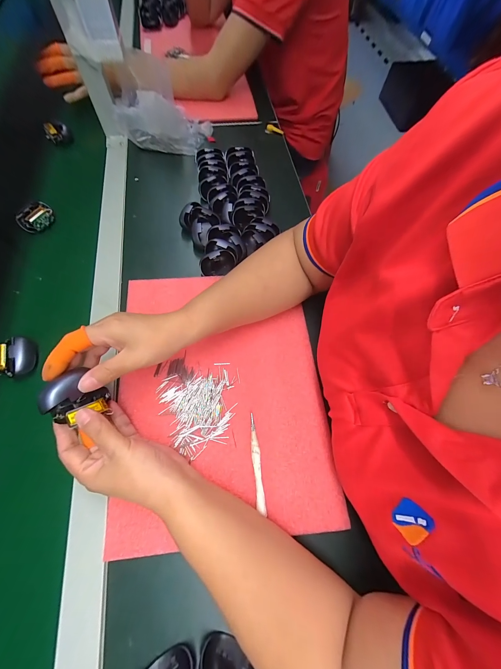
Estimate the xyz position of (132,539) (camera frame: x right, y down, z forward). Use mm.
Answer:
(-125, 216, 264)

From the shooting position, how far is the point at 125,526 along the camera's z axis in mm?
268

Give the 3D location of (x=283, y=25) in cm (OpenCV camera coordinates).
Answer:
(6.7, -66.3, 55.8)

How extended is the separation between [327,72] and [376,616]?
41.71 inches

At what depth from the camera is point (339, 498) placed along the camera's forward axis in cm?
29.5

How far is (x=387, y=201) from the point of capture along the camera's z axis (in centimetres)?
20.2

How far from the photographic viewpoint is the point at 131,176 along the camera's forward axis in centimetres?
49.9

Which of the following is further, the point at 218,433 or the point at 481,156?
the point at 218,433

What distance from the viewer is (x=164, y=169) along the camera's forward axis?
20.77 inches

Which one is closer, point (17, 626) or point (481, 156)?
point (481, 156)

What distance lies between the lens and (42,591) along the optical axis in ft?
1.25

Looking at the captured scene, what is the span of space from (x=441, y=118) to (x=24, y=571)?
73.8cm

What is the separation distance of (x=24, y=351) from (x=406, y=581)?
0.48m

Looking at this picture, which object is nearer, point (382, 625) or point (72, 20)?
point (382, 625)

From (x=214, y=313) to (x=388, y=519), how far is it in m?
0.24

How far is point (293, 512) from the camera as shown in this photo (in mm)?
286

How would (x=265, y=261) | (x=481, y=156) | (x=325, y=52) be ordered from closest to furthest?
(x=481, y=156) < (x=265, y=261) < (x=325, y=52)

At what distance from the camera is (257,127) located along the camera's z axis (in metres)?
0.62

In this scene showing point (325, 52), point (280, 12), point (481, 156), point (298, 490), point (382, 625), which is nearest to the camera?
point (481, 156)

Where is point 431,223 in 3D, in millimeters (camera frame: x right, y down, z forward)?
(126, -77, 185)

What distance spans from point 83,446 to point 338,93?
40.84 inches

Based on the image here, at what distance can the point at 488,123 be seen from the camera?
15.4 cm

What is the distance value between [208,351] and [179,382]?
0.06 metres
